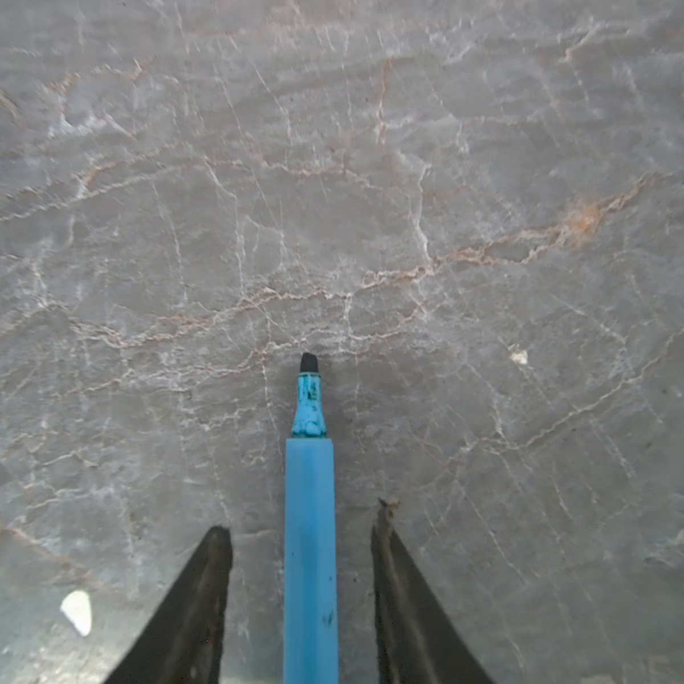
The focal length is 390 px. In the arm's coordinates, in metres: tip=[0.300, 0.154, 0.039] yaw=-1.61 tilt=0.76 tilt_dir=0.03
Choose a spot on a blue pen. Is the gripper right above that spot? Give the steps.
Blue pen: at (310, 639)
Spot straight below the gripper: (296, 535)
Error right in the picture ≈ 0.004 m
Error up in the picture ≈ -0.023 m
Picture right, in the arm's axes = (cos(yaw), sin(yaw)) = (cos(-1.61), sin(-1.61)) = (-0.039, -0.999)
Picture up, in the arm's axes = (-sin(yaw), cos(yaw)) = (0.999, -0.039)
Move = error right × picture right + error up × picture up = 0.004 × (-0.039, -0.999) + (-0.023) × (0.999, -0.039) = (-0.023, -0.003) m
New position = tip + move = (0.300, 0.154) + (-0.023, -0.003) = (0.277, 0.151) m
Length of the move = √((-0.023)² + (-0.003)²) = 0.023 m
Lined up (within 0.02 m)? 0.023 ≥ 0.02, so no
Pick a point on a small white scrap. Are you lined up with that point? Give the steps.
Small white scrap: at (75, 606)
Spot straight below the gripper: (296, 535)
Error right in the picture ≈ -0.069 m
Error up in the picture ≈ -0.021 m
Picture right, in the arm's axes = (cos(yaw), sin(yaw)) = (cos(-1.61), sin(-1.61)) = (-0.039, -0.999)
Picture up, in the arm's axes = (-sin(yaw), cos(yaw)) = (0.999, -0.039)
Move = error right × picture right + error up × picture up = -0.069 × (-0.039, -0.999) + (-0.021) × (0.999, -0.039) = (-0.018, 0.070) m
New position = tip + move = (0.300, 0.154) + (-0.018, 0.070) = (0.282, 0.224) m
Length of the move = √((-0.018)² + 0.070²) = 0.072 m
Lined up (within 0.02 m)? 0.072 ≥ 0.02, so no
